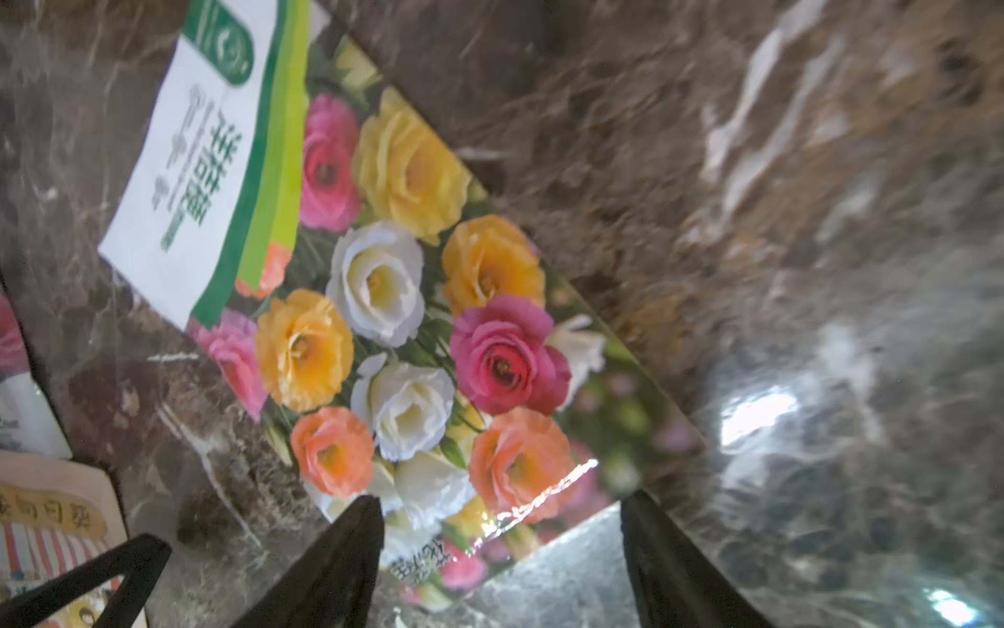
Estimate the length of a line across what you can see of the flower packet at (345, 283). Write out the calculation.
True size: about 18.0 cm
Edges: (165, 80), (564, 531)
Apparent size = sqrt((564 - 165)^2 + (531 - 80)^2) = 602 px
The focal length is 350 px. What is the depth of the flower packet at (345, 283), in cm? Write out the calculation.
Depth = focal length * true size / apparent size = 350 * 18.0 / 602 = 10.5 cm
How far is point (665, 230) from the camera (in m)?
0.081
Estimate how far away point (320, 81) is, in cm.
9.7
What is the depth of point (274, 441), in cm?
13.1
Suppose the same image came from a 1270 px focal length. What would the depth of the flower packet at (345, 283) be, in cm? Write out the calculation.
Depth = focal length * true size / apparent size = 1270 * 18.0 / 602 = 38.0 cm
